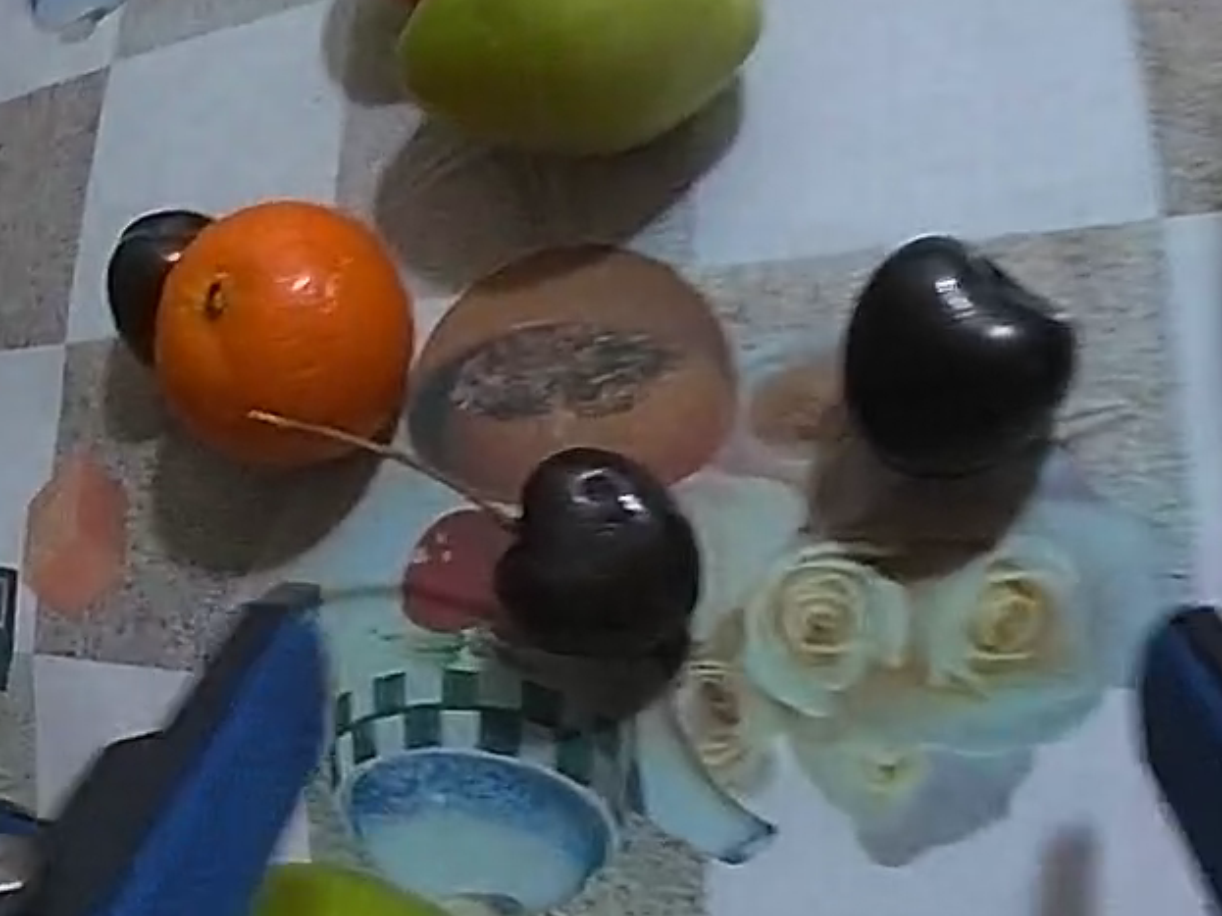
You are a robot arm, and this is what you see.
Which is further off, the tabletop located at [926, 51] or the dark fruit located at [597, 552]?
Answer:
Probably the tabletop.
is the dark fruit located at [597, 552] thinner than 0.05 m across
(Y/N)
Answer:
Y
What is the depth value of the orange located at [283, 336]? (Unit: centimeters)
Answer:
Its depth is about 16 cm.
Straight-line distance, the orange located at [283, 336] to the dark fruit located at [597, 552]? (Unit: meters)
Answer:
I'd say 0.05 m.
